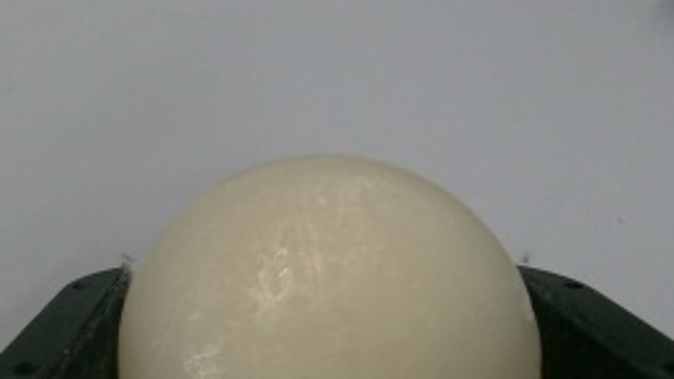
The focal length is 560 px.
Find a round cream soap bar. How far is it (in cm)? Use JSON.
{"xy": [329, 354], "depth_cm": 7.3}
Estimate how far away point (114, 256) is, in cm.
18.3
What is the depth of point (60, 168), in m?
0.196
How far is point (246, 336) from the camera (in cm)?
7.4
